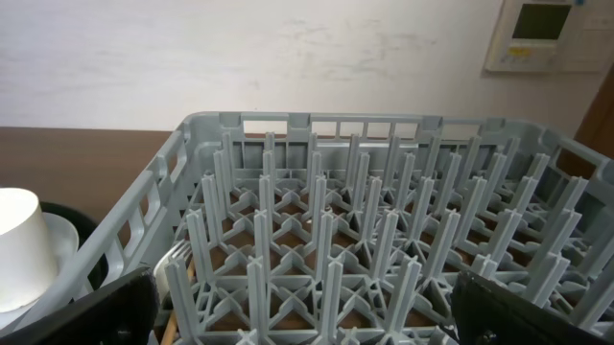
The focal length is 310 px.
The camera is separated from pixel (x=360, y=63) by 57 centimeters.
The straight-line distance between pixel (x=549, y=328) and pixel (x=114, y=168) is 56 centimeters.
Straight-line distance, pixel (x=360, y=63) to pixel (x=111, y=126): 50 centimeters.
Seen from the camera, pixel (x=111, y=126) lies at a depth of 62 centimeters.
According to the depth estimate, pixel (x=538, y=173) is 41 centimeters from the camera.
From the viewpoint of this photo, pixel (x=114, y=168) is 49 centimeters away.
